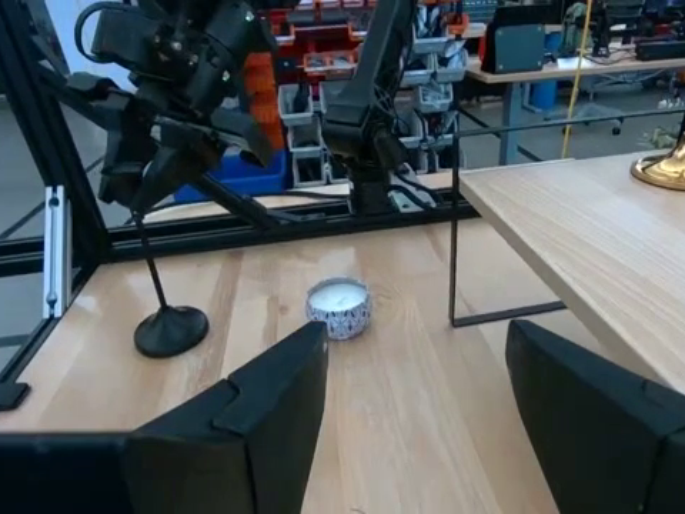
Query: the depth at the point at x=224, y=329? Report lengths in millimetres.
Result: 463 mm
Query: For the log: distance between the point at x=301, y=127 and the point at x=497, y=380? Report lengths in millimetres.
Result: 1906 mm
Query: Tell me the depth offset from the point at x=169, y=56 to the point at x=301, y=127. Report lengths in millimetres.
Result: 1772 mm
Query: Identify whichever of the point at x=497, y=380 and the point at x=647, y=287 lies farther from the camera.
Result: The point at x=497, y=380
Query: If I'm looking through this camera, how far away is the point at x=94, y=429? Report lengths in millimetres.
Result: 377 mm
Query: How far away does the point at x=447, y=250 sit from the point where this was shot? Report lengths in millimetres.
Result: 554 mm
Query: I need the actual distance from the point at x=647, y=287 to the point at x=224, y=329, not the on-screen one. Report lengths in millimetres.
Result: 366 mm
